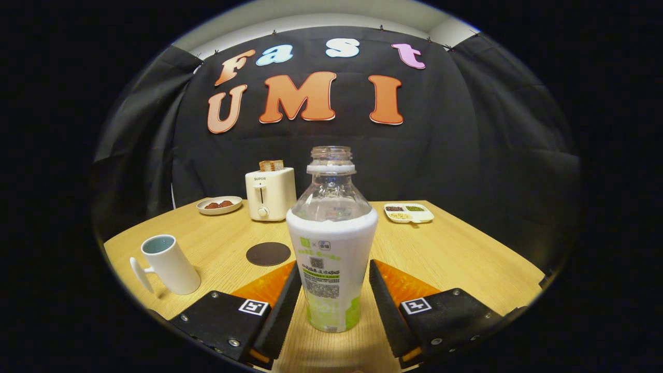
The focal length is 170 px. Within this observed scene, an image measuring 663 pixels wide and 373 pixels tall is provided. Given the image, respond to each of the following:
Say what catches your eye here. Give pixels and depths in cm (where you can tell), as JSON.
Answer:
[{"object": "small plate", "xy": [220, 204], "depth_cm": 53.4}, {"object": "white toaster", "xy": [270, 195], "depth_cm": 43.2}, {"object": "white mug", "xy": [168, 264]}, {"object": "wooden table", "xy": [466, 258], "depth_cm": 25.0}, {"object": "dark round coaster", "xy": [268, 253], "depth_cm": 29.9}, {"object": "white divided dish", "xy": [408, 213], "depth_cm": 49.7}]

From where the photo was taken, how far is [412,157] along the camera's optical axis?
662mm

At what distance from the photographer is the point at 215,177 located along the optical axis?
733 millimetres

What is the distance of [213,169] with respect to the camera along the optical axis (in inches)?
28.50

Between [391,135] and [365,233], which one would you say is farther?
[391,135]

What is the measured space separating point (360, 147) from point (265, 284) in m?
0.648

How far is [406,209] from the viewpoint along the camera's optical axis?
53.8 cm

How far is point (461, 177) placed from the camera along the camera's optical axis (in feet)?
2.150

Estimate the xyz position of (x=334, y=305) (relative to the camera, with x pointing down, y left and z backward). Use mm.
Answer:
(110, 1, -114)

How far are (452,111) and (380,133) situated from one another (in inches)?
17.03

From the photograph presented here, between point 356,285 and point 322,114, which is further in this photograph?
point 322,114

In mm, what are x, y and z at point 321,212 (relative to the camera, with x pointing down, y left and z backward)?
(13, 8, -98)

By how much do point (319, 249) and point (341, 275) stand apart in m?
0.031

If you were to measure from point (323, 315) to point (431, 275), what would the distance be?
0.688 ft

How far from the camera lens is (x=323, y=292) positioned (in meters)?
0.109

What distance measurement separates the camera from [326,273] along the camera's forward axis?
0.335 feet

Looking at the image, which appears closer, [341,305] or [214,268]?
[341,305]

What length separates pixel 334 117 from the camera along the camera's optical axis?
63.4 cm
